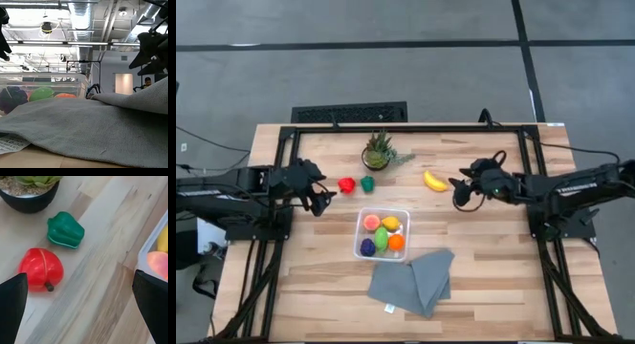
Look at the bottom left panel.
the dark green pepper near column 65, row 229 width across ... 56 millimetres
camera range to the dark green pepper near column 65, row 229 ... 260 millimetres
